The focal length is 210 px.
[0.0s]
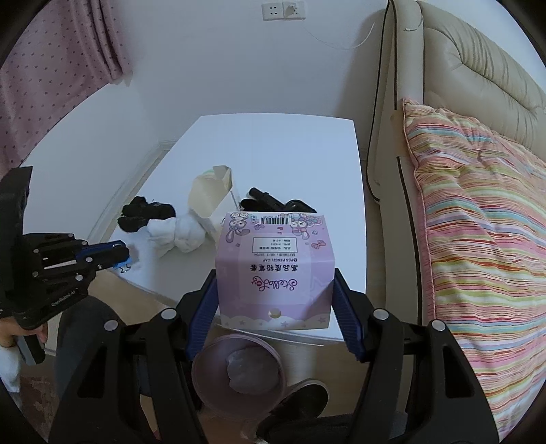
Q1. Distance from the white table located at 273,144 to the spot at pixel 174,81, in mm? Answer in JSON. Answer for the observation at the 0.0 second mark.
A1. {"answer_mm": 950}

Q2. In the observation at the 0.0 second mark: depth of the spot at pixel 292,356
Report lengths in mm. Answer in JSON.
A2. {"answer_mm": 536}

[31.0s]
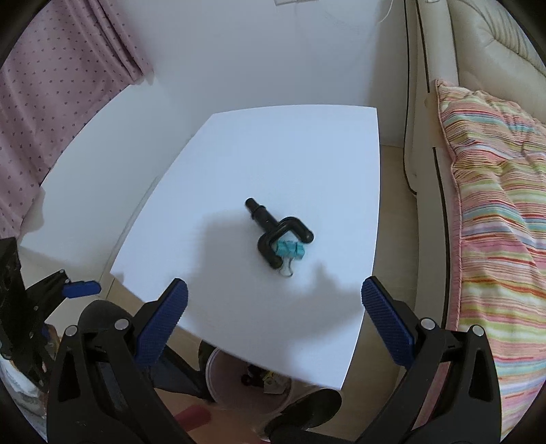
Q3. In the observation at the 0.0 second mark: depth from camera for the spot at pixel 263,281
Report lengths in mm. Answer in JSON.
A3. {"answer_mm": 106}

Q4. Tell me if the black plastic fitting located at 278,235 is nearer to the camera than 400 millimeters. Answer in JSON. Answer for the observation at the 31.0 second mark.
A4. {"answer": true}

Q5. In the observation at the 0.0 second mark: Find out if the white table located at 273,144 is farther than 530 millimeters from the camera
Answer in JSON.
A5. {"answer": false}

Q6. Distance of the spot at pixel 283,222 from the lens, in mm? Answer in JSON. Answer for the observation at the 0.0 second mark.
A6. {"answer_mm": 126}

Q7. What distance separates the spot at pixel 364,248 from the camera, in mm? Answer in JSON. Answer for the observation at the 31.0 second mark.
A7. {"answer_mm": 183}

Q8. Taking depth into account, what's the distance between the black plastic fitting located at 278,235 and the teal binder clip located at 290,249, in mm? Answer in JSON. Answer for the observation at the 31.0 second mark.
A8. {"answer_mm": 20}

